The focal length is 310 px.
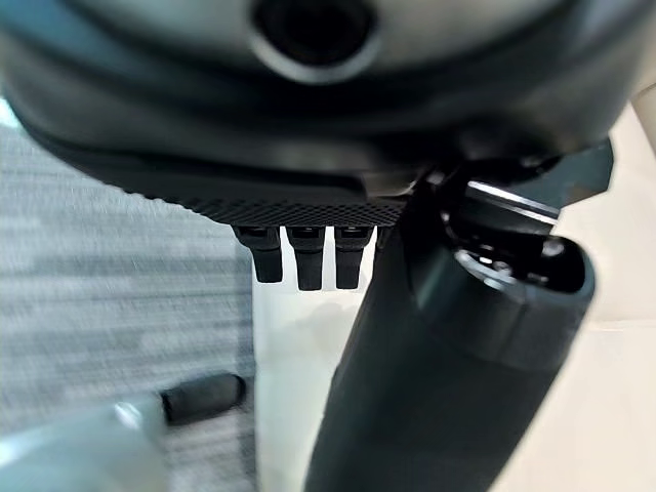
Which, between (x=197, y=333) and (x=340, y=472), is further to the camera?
(x=197, y=333)

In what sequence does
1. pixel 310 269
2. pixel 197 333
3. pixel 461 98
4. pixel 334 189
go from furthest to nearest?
pixel 197 333 → pixel 310 269 → pixel 334 189 → pixel 461 98

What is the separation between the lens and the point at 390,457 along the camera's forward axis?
7.8 cm

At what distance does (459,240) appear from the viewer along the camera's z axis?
63 mm

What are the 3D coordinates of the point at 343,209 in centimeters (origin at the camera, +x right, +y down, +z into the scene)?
(0.0, -1.3, 8.4)

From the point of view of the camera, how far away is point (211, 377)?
0.526 meters

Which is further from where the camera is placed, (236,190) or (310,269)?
(310,269)

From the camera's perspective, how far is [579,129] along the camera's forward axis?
52 mm

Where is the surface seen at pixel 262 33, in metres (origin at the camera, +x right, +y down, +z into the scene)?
(-0.011, -0.030, 0.042)

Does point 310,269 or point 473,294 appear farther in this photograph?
point 310,269

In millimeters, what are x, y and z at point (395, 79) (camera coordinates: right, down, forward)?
(8, -28, 48)

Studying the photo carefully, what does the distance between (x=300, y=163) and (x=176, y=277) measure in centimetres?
62.1

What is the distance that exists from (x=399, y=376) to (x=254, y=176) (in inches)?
2.13

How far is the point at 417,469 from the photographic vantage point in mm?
76

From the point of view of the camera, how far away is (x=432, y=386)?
2.59 inches

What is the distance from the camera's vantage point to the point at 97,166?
0.061 m

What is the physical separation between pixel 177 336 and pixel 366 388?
1.916 feet

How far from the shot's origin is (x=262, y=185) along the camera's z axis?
6.8cm

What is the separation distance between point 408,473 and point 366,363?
2.9cm

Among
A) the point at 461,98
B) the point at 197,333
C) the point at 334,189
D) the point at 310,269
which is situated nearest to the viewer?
the point at 461,98

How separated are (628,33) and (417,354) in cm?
6.0

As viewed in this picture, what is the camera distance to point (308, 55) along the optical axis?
45 millimetres

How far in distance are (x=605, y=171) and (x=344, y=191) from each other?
0.187ft
